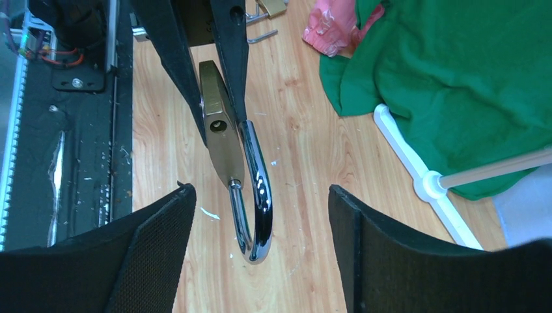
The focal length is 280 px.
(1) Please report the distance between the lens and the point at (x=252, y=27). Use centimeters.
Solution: 55.6 centimeters
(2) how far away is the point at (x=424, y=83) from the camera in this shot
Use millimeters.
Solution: 490 millimeters
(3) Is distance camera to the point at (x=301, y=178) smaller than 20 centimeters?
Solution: Nope
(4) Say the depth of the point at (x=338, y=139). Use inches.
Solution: 21.1 inches
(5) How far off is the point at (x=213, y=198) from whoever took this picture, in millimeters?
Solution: 442 millimeters
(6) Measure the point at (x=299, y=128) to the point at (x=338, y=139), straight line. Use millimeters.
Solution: 81 millimeters
